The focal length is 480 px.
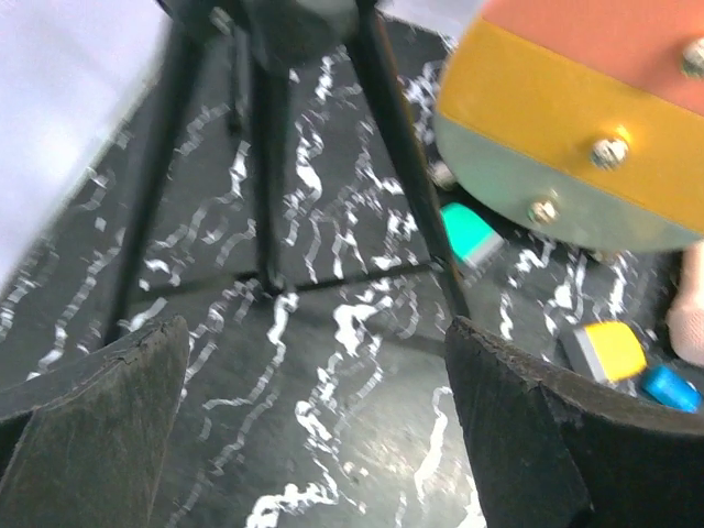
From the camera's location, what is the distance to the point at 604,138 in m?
0.310

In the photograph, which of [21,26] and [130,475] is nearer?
[130,475]

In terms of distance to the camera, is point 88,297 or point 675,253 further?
point 675,253

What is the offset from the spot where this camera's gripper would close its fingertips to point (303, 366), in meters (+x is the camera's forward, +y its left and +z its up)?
(0.211, 0.026, -0.059)

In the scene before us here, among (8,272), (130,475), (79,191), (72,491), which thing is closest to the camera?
(72,491)

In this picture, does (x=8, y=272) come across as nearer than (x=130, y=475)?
No

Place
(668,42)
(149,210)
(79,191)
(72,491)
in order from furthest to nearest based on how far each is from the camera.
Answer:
(79,191)
(668,42)
(149,210)
(72,491)

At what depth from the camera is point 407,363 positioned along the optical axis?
374 millimetres

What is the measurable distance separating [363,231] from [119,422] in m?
0.328

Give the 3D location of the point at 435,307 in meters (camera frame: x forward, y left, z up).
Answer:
(0.396, -0.068, -0.036)

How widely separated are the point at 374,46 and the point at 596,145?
21.8 centimetres

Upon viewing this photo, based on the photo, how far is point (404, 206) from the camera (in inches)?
16.98

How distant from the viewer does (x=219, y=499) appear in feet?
1.034

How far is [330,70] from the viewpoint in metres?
0.482

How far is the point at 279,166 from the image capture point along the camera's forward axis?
0.218 meters

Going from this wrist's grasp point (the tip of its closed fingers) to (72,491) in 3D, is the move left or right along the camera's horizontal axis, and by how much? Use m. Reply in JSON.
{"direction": "left", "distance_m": 0.037}

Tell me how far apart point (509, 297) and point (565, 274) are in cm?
6.0

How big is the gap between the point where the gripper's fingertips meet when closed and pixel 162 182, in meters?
0.074

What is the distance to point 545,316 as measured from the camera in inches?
16.12

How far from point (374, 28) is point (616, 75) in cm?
20.1

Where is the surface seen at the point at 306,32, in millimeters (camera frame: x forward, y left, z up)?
(111, 11, 54)

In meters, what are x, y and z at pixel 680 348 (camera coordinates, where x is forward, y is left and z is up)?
(0.393, -0.262, -0.067)

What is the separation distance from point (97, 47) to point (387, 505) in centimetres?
43.6

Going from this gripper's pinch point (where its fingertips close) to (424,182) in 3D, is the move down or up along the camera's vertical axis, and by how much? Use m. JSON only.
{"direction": "up", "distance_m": 0.053}

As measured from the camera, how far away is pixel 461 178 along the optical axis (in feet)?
1.308

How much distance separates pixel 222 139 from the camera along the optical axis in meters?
0.429

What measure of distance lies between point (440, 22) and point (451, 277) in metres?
0.377
